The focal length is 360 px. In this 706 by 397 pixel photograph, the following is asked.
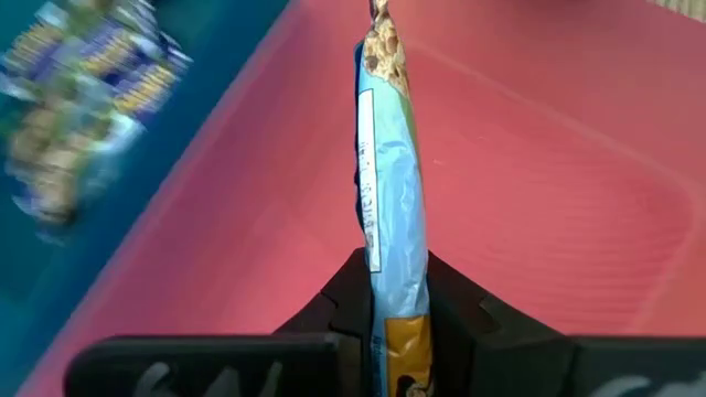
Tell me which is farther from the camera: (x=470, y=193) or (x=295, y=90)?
(x=295, y=90)

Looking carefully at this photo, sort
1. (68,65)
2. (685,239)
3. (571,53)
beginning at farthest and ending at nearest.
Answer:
1. (68,65)
2. (571,53)
3. (685,239)

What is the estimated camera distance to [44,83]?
0.733 ft

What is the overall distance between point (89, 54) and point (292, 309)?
20.2cm

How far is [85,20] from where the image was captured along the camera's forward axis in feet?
0.75

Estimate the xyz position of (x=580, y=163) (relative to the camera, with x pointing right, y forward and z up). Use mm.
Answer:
(111, 175, 18)

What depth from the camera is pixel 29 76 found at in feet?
0.74

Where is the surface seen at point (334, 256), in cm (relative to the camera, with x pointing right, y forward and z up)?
(-1.1, 18.8, -2.9)

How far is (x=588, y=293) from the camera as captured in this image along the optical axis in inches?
6.40

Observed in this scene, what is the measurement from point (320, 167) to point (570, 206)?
128 mm

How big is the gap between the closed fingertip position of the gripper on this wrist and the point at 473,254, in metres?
0.08

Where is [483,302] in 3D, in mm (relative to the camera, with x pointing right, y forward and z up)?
(25, 69, -20)

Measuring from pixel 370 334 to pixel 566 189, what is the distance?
14.8cm

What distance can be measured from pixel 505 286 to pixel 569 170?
65 millimetres

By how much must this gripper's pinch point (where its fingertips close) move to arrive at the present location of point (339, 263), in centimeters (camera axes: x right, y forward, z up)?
(-1.9, 7.8, -1.4)

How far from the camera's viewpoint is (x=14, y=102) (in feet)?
0.74

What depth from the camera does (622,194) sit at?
168mm

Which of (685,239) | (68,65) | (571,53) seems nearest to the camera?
(685,239)

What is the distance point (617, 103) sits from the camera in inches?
6.93

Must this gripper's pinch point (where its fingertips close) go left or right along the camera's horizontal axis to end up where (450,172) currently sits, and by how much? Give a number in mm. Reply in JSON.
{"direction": "right", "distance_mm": 39}

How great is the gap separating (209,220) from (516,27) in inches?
8.02

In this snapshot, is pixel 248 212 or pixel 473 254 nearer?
pixel 473 254

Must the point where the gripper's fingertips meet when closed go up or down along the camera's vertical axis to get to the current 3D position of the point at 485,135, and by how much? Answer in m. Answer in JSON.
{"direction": "up", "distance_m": 0.053}

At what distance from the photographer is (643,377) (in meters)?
0.04

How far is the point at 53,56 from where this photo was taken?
22.7cm

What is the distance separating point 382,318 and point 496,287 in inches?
4.17

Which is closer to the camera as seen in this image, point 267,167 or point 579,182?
point 579,182
